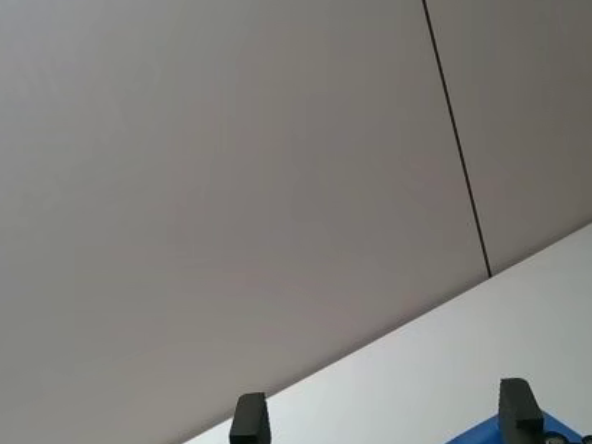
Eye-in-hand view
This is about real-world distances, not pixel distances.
**Kindly provide the distance between the spot at pixel <127, 207> and the spot at pixel <378, 336>. Roughly is fine.**
Approx. 290 mm

**In this photo, does the spot at pixel <424, 301> lie less than 400 mm from the point the shot was taken from?**
Nope

**1000 mm: is the spot at pixel <553, 173> farther than that from the camera?**
Nope

**If I'm looking through this camera, how far away is the spot at pixel <226, 216>? Roughly is fine.**
Approx. 525 mm

